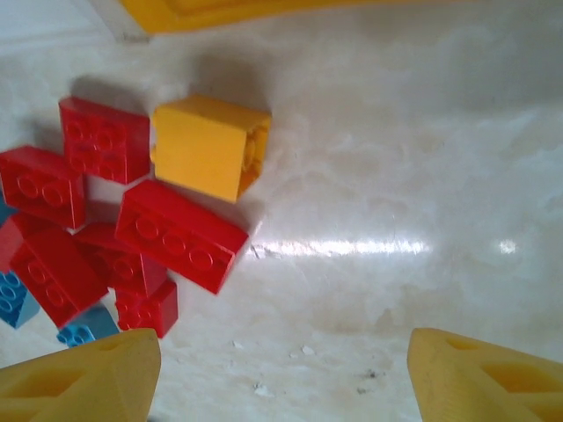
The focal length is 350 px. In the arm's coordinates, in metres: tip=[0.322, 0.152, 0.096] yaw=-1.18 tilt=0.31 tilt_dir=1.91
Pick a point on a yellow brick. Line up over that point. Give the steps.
Yellow brick: at (212, 141)
Spot straight below the gripper: (336, 214)
Offset right in the image ≈ -0.045 m
Offset up in the image ≈ 0.040 m
Image right, in the arm's axes = (cos(yaw), sin(yaw)) = (cos(-1.18), sin(-1.18)) = (0.381, -0.925)
Image up, in the arm's axes = (-sin(yaw), cos(yaw)) = (0.925, 0.381)
Move = offset right · image right + offset up · image up = -0.045 · (0.381, -0.925) + 0.040 · (0.925, 0.381) = (0.020, 0.057) m
Goal = tip + move = (0.322, 0.152) + (0.020, 0.057) = (0.342, 0.209) m
Distance to move = √(0.020² + 0.057²) = 0.060 m
Lined up before the move (within 0.02 m)? 0.060 ≥ 0.02, so no
